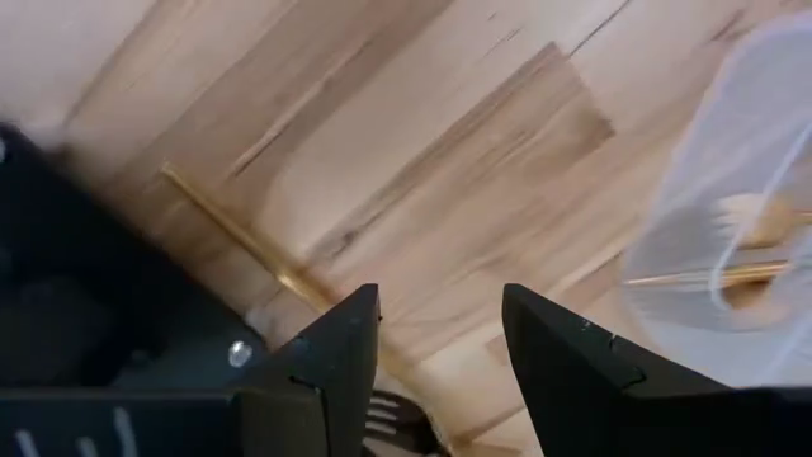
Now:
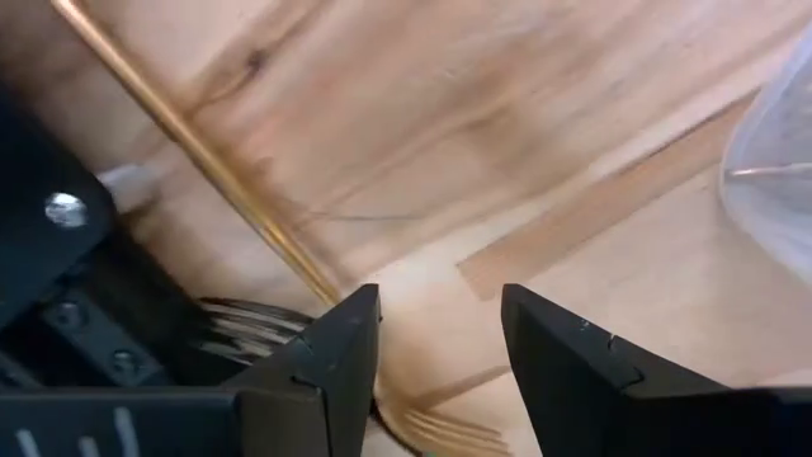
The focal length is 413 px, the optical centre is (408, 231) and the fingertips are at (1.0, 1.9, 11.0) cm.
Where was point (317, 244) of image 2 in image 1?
[391, 343]
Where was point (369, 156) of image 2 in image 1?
[425, 285]
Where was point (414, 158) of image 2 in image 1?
[454, 284]
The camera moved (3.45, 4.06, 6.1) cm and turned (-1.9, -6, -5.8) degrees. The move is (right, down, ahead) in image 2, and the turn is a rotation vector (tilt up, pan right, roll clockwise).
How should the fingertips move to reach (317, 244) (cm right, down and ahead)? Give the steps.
Match in image 1: (391, 343)
Lens distortion: small
Without the rotation = (391, 343) rotated by (1.9, 6, 5.8) degrees = (424, 328)
Shift in x = 424 - 317 = 107 px
Pixels from centre = 424 - 408 = 16 px
Depth = (focal length · move right - pixels from centre · move ahead) / shift = (413 · 3.45 - 16 · 6.1) / 107 = (1424.85 - 97.6) / 107 = 1327.25 / 107 = 12.4 cm
Right of the camera = (x - centre x) · depth / focal length = (317 - 408) · 12.4 / 413 = -2.7 cm
Down from the camera = (y - centre y) · depth / focal length = (244 - 231) · 12.4 / 413 = 0.4 cm
From the fingertips = (right, down, depth) - fingertips = (-2.7, 0.4, 12.4) - (1.0, 1.9, 11.0) = (-3.7, -1.5, 1.4) cm
Would closing now pinch that exact spot? no
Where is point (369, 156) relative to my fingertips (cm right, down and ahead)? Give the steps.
Match in image 1: (425, 285)
Lens distortion: small
Without the rotation = (425, 285) rotated by (1.9, 6, 5.8) degrees = (464, 275)
Shift in y = 275 - 156 = 119 px
Pixels from centre = 275 - 231 = 44 px
Depth = (focal length · move down - pixels from centre · move ahead) / shift = (413 · 4.06 - 44 · 6.1) / 119 = (1676.78 - 268.4) / 119 = 1408.38 / 119 = 11.8 cm
Right of the camera = (x - centre x) · depth / focal length = (369 - 408) · 11.8 / 413 = -1.1 cm
Down from the camera = (y - centre y) · depth / focal length = (156 - 231) · 11.8 / 413 = -2.1 cm
From the fingertips = (right, down, depth) - fingertips = (-1.1, -2.1, 11.8) - (1.0, 1.9, 11.0) = (-2.1, -4.0, 0.8) cm
Would closing now pinch that exact spot? no
